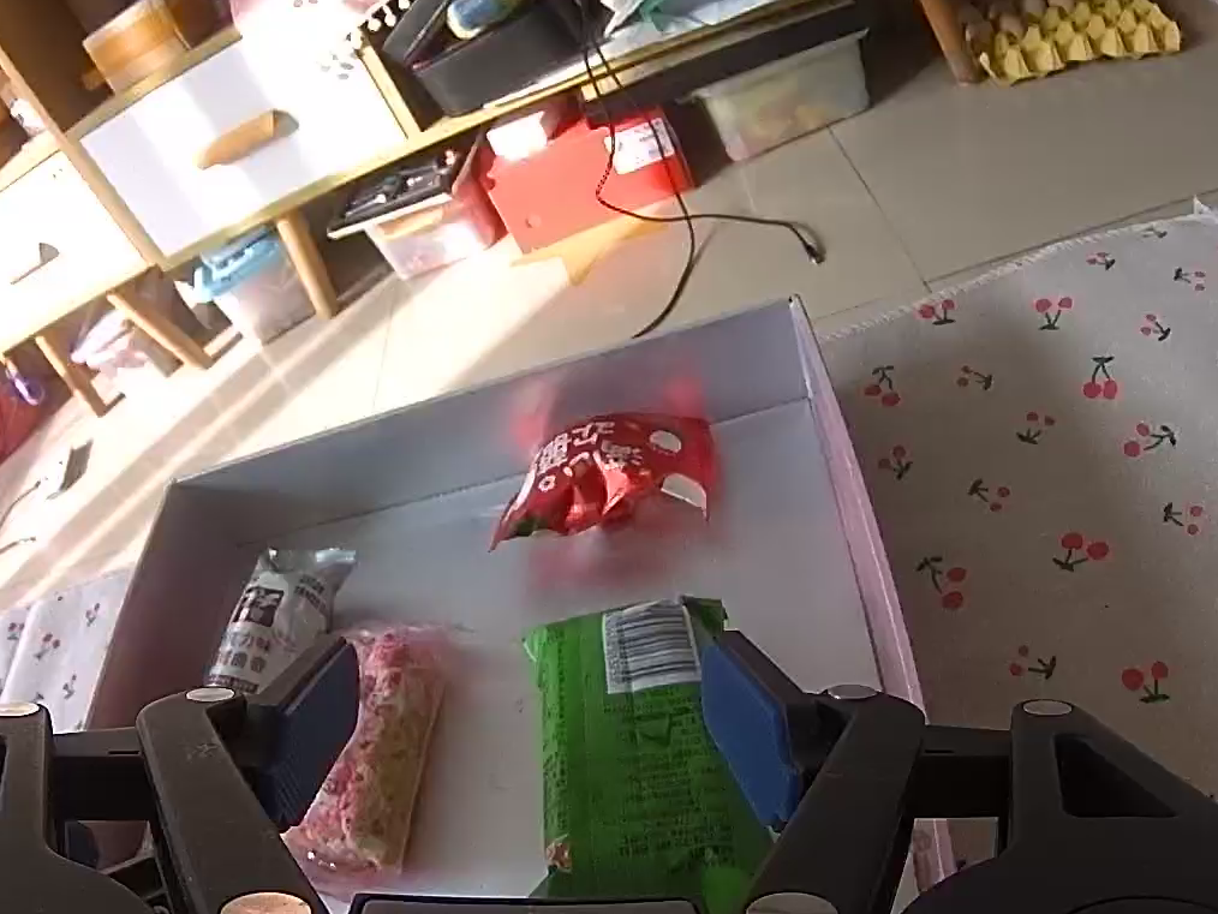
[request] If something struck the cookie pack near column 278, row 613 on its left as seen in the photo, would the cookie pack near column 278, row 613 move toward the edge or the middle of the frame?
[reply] the middle
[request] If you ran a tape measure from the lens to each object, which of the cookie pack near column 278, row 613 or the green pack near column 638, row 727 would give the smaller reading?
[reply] the green pack
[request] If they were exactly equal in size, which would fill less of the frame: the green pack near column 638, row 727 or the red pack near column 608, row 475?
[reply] the red pack
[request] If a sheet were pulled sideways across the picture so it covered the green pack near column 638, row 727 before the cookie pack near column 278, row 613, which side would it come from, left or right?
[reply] right
